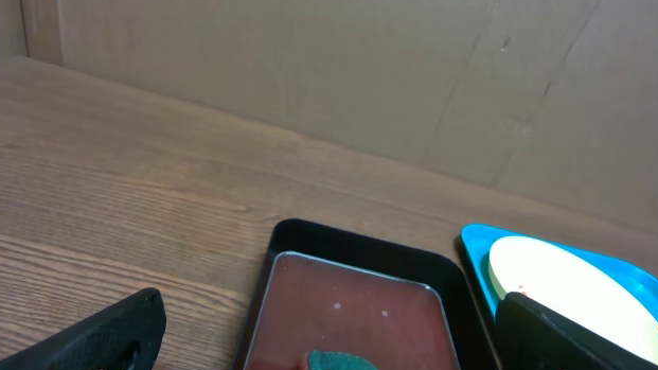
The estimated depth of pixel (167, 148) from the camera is forty-five centimetres.
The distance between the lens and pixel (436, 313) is thirty-three centimetres.
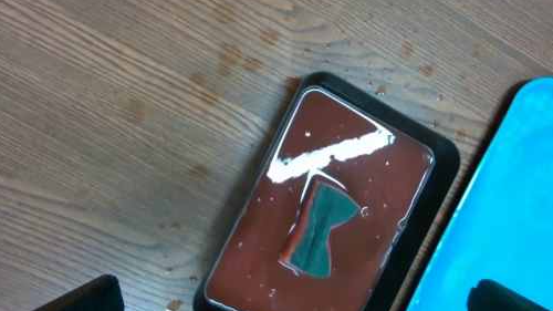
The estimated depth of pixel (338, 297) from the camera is thirty-nine centimetres.
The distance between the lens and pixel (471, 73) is forty centimetres.
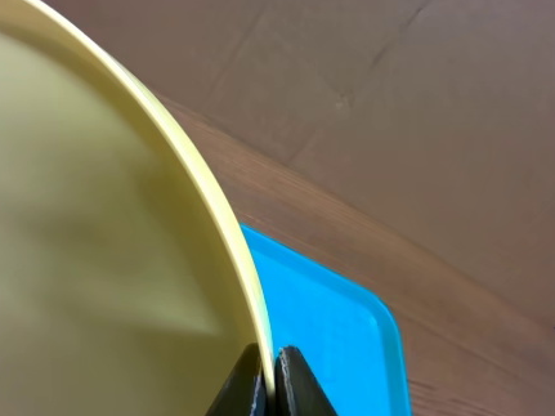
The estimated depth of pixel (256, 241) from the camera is forty-six centimetres.
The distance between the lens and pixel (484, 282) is seventy-five centimetres.
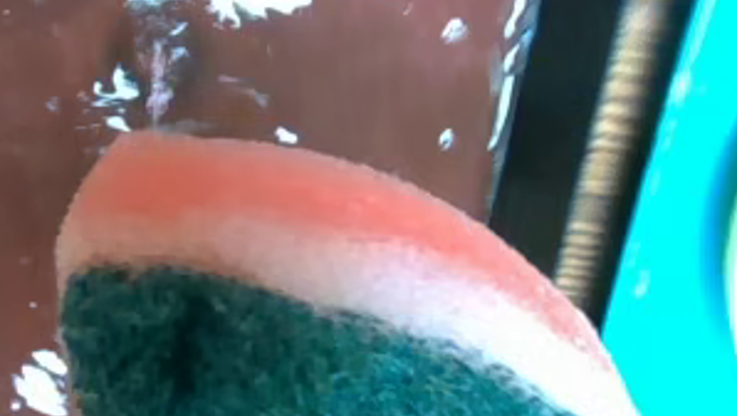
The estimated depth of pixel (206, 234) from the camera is seven centimetres.
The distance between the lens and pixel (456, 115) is twenty-five centimetres.
